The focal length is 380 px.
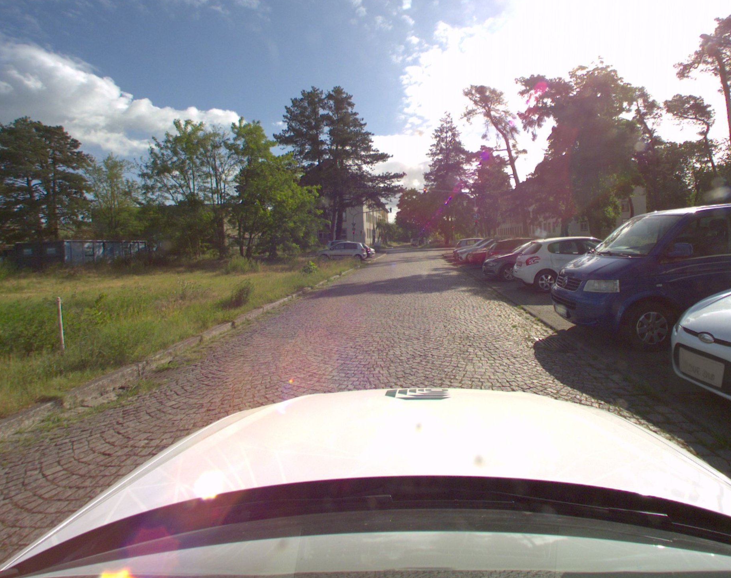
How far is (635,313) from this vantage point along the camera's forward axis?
15.9 feet

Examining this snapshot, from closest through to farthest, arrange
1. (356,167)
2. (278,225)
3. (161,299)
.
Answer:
1. (161,299)
2. (278,225)
3. (356,167)

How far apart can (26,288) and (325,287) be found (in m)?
11.3

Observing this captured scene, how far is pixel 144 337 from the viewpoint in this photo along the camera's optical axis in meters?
5.87

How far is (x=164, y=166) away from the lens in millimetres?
25193

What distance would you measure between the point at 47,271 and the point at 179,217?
9.53 metres

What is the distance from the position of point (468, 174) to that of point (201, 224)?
48.7 meters

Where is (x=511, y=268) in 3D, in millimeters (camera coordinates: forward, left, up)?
(13001, -5184, 699)

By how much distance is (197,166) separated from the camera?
26014 mm

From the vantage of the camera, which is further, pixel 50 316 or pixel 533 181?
pixel 533 181

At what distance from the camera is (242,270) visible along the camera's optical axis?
20.7 m

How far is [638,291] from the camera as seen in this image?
4764 millimetres

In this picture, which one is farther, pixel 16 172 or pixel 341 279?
pixel 16 172

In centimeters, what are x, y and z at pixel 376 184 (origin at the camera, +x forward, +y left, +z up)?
(4800, -155, 1308)

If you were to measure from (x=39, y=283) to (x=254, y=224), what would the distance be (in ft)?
43.4

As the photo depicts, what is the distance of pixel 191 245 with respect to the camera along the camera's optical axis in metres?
25.8

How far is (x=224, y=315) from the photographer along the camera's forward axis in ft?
26.7

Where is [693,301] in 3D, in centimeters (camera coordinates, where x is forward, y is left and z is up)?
(374, -349, -15)

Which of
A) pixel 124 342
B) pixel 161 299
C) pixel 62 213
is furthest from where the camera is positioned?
pixel 62 213

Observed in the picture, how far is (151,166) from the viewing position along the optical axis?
82.5 ft

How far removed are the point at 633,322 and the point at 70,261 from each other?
24.1m

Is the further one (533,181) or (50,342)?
(533,181)

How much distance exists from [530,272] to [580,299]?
17.1 feet
